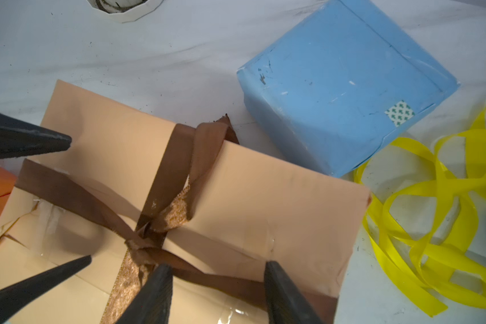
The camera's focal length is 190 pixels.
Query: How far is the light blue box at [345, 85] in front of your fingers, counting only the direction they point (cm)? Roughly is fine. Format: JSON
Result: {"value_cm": 12}
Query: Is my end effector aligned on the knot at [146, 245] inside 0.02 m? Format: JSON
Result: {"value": false}
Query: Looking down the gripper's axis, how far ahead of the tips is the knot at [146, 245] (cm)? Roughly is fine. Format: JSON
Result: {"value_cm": 2}
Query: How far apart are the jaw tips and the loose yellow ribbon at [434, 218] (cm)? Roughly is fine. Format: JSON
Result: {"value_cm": 23}
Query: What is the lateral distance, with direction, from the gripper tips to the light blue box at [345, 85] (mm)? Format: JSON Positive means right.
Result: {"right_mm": 116}
